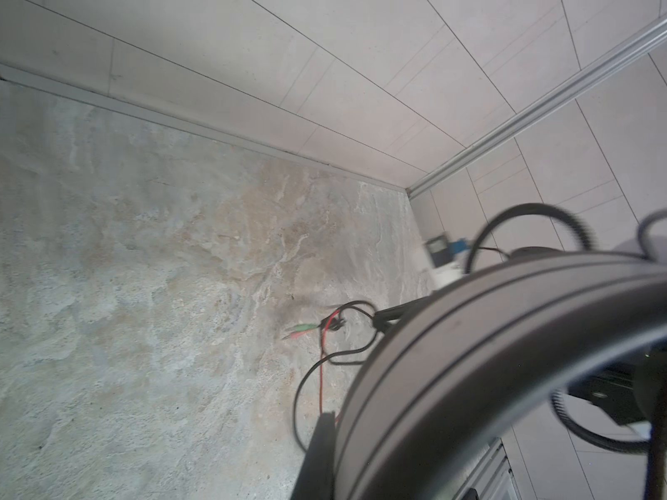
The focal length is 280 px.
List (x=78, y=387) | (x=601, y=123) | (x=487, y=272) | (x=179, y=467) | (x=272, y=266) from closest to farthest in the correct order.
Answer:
(x=487, y=272)
(x=78, y=387)
(x=179, y=467)
(x=272, y=266)
(x=601, y=123)

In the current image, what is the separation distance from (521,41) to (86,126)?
0.71 metres

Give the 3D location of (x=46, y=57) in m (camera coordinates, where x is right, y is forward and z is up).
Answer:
(-0.353, 0.361, 0.221)

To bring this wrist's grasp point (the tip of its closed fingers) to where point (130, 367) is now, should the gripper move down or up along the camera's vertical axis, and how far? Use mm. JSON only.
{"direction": "down", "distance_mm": 66}

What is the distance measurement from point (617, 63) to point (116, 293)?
98.3cm

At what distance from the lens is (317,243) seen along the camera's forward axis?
561 mm

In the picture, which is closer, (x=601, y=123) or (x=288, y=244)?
(x=288, y=244)

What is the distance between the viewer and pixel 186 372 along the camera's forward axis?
13.24 inches

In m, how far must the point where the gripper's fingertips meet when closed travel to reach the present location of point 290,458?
0.36

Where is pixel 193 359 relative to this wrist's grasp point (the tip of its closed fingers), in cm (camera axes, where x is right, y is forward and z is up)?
(-17.6, 25.6, -7.3)

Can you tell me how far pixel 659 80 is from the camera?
57.4 centimetres

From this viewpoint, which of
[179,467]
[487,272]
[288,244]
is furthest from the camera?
[288,244]

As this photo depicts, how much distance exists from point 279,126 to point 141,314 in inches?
15.59

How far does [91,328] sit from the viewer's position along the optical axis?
29.6 centimetres

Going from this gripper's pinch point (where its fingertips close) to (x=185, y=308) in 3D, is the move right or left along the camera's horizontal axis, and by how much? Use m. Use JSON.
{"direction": "left", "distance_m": 0.193}

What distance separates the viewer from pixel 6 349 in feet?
0.83

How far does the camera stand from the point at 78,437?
0.26m

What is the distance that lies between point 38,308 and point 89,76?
0.976 ft

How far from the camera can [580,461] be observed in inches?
24.92

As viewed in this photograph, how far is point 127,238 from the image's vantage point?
351 millimetres

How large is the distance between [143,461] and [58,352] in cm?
13.4

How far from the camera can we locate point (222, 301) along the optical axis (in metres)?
0.40

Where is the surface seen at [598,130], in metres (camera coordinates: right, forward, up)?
(0.596, 0.635, 0.248)

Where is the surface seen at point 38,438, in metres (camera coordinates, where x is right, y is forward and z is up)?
(-0.266, 0.244, -0.158)

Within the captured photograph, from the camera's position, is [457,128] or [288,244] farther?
[457,128]

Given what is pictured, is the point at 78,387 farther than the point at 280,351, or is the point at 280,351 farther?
the point at 280,351

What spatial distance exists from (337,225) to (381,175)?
0.30 meters
